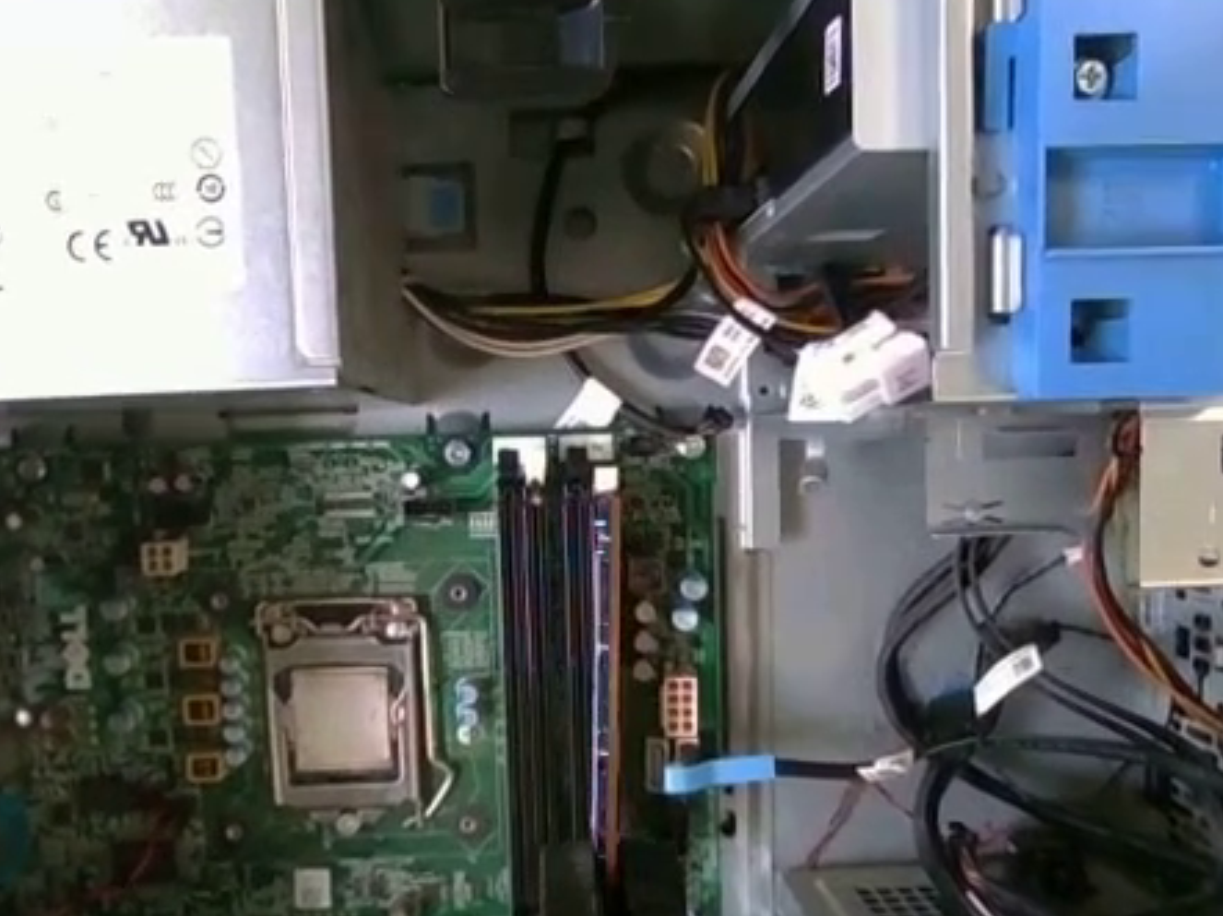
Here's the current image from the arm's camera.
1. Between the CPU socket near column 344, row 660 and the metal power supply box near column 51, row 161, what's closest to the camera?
The metal power supply box is the nearer one.
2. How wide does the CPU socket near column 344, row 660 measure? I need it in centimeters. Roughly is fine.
It's about 5 cm across.
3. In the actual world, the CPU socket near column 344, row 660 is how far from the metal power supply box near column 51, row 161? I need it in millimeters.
About 184 mm.
